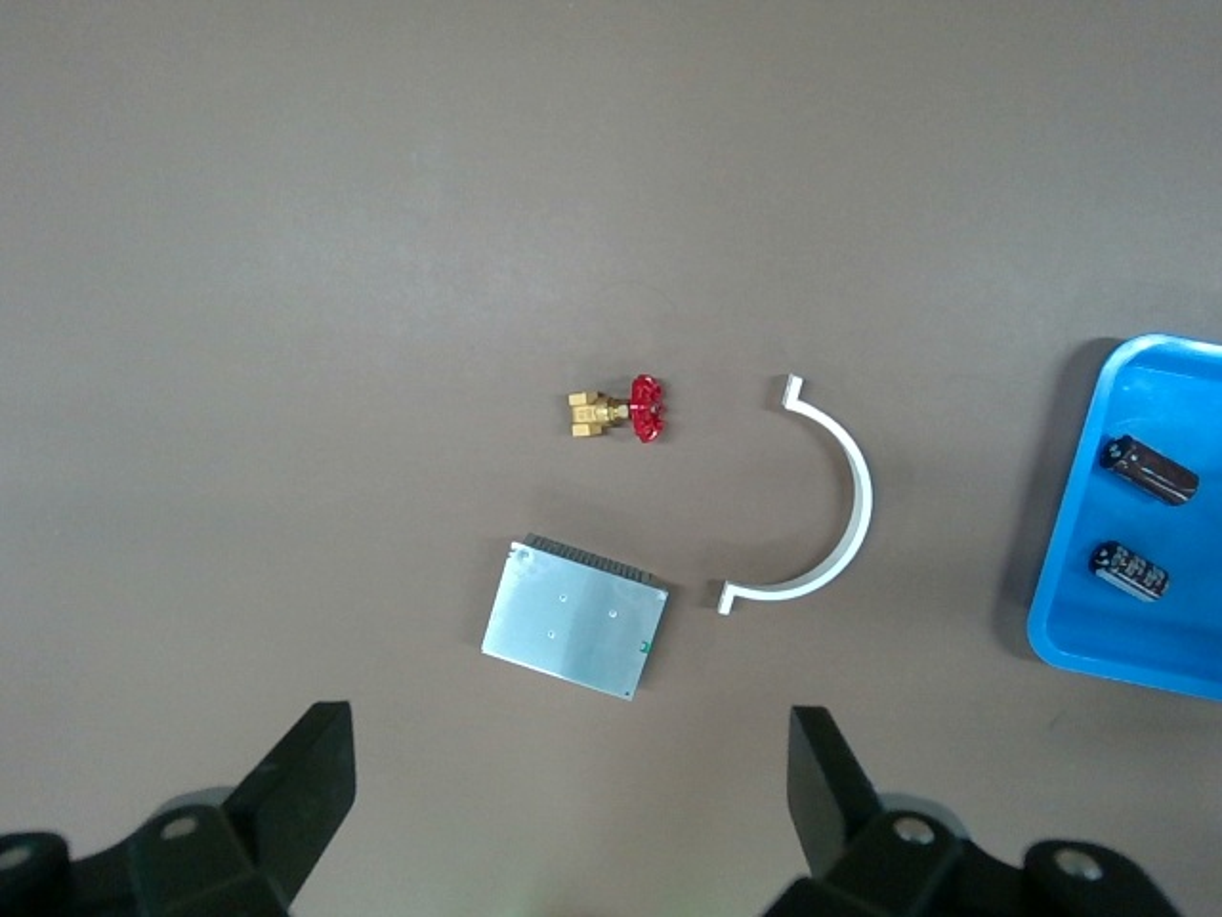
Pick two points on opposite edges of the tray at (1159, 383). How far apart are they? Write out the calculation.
True size ≈ 26.0 cm
Edge pixels: (1124, 344), (1124, 679)
Size in the image = 679 - 344 = 335 px
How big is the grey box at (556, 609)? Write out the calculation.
True size ≈ 13.0 cm
Edge pixels: (499, 590), (652, 641)
Size in the image = sqrt((652 - 499)^2 + (641 - 590)^2) = 161 px
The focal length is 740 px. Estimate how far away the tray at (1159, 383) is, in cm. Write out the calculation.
Depth = focal length * true size / size in the image = 740 * 26.0 / 335 = 57.4 cm
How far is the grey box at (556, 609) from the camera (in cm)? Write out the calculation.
Depth = focal length * true size / size in the image = 740 * 13.0 / 161 = 59.8 cm
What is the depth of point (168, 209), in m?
0.604
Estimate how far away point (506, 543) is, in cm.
62.7
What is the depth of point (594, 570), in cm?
58.7
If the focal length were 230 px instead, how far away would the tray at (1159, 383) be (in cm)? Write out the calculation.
Depth = focal length * true size / size in the image = 230 * 26.0 / 335 = 17.9 cm
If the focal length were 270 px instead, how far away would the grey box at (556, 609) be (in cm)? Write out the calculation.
Depth = focal length * true size / size in the image = 270 * 13.0 / 161 = 21.8 cm
